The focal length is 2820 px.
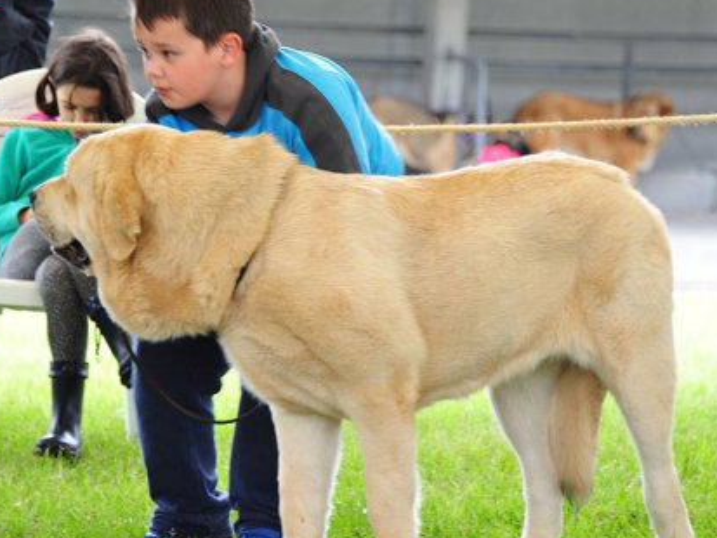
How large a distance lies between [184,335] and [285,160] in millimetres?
545

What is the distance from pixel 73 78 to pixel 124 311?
4.67 meters

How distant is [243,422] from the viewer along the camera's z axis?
26.8 ft

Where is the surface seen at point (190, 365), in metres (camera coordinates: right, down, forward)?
(-0.47, 0.27, 7.92)

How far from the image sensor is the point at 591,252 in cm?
731

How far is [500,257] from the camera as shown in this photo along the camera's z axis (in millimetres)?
7204

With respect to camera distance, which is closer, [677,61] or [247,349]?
[247,349]

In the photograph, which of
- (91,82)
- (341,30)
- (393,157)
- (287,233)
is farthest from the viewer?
(341,30)

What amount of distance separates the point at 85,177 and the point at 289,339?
68 centimetres

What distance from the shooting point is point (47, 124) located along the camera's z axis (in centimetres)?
1039

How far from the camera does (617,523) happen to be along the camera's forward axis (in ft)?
29.3

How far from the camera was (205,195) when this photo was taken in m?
6.88

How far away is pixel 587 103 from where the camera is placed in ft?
127

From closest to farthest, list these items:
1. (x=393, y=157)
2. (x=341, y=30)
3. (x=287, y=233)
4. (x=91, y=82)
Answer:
1. (x=287, y=233)
2. (x=393, y=157)
3. (x=91, y=82)
4. (x=341, y=30)

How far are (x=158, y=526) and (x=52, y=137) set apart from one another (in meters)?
3.98

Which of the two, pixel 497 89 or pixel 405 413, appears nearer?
pixel 405 413

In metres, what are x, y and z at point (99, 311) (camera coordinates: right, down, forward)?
(-1.01, 0.17, 10.96)

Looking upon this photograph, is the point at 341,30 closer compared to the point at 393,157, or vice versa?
the point at 393,157

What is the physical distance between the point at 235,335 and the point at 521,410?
4.30 feet

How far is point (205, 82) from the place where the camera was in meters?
7.53

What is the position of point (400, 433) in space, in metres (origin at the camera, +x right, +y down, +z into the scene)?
(0.10, 0.40, 6.87)

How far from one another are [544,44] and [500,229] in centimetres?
3720

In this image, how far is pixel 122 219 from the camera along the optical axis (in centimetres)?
679
